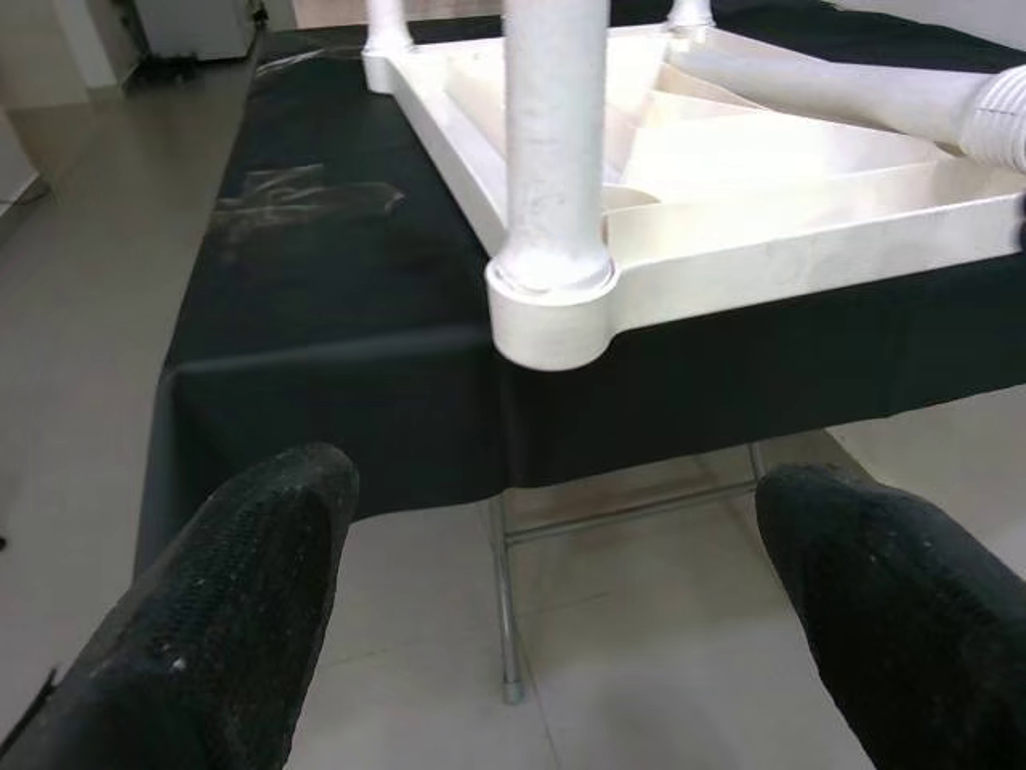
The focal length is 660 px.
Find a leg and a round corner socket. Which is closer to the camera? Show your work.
Leg: pixel (500, 549), depth ≈ 85.0 cm
Round corner socket: pixel (561, 329), depth ≈ 24.7 cm
Depths: 24.7 < 85.0
Closer to the camera: round corner socket
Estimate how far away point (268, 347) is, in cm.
29.8
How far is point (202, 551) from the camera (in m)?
0.068
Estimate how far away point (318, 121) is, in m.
0.563
